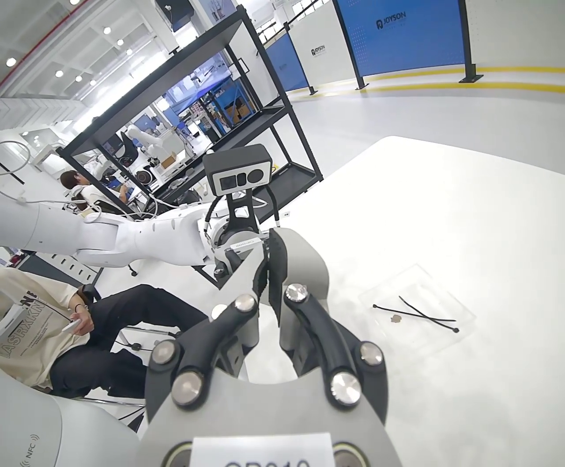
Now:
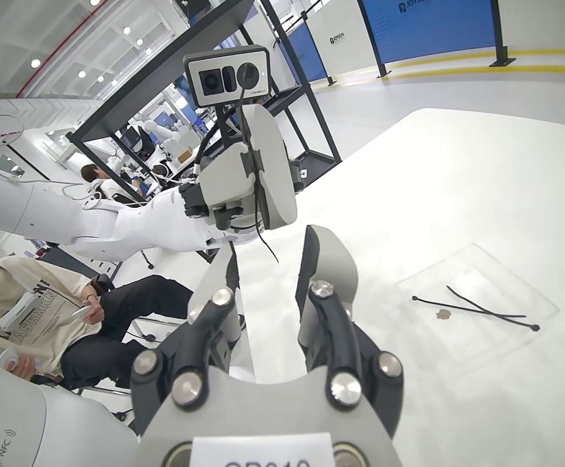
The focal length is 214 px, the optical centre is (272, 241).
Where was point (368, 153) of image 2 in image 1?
[344, 176]
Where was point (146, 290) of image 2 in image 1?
[135, 299]
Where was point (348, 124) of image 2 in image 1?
[329, 134]
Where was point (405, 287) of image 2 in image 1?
[368, 296]
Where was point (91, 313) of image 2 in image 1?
[82, 325]
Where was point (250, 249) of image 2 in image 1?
hidden
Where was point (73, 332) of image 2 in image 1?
[62, 343]
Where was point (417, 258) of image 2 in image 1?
[379, 273]
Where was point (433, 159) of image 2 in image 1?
[396, 186]
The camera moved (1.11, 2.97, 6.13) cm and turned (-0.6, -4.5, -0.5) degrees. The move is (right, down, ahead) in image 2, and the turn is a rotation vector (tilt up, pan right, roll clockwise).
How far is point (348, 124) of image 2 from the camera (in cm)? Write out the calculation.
In image 1: (329, 134)
Lens distortion: too large to triangulate
Depth by eye ≈ 208.3 cm
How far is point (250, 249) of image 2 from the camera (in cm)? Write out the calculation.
In image 1: hidden, so can't triangulate
Depth by eye ≈ 50.5 cm
